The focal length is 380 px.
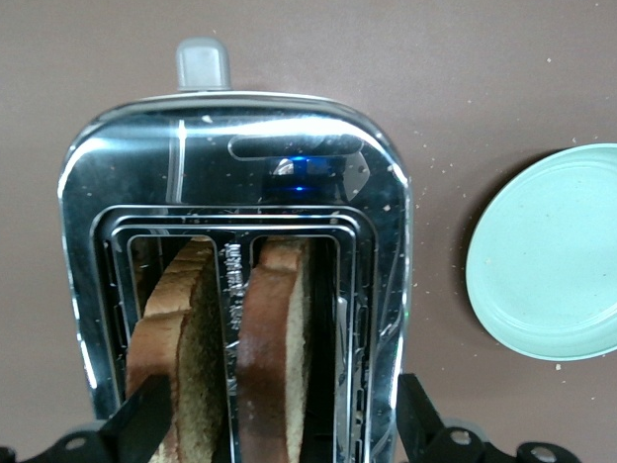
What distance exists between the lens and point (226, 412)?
0.646ft

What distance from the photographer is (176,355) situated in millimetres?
136

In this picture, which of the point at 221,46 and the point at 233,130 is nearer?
the point at 233,130

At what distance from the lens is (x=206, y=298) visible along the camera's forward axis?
16.3 cm

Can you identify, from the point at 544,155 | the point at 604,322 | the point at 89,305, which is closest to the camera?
the point at 89,305

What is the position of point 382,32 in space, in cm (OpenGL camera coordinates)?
(5.8, 15.7, -30.3)

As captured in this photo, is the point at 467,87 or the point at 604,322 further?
the point at 604,322

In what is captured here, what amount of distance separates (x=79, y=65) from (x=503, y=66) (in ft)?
1.127

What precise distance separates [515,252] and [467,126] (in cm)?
12.3

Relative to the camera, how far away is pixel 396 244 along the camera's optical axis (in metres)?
0.156

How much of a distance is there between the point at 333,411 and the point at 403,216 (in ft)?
0.363

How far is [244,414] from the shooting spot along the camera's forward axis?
0.445 feet

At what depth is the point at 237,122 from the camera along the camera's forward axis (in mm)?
144

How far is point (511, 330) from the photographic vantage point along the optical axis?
359 millimetres

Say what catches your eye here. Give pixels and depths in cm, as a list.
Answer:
- silver toaster (236, 153): 14.6 cm

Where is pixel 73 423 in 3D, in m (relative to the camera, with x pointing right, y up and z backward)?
(-0.253, -0.207, -0.407)

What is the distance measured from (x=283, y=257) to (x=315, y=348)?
65mm

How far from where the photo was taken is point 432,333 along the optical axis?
37.5 centimetres
